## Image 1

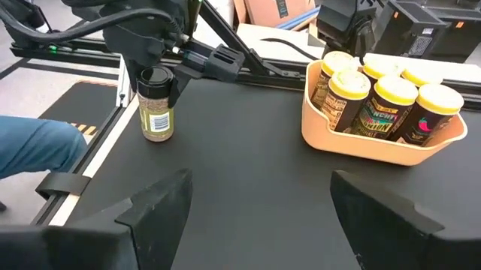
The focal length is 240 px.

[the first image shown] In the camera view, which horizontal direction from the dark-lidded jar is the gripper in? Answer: right
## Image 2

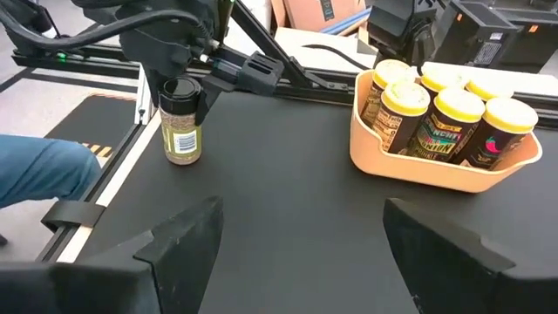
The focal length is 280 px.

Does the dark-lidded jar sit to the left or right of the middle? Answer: left
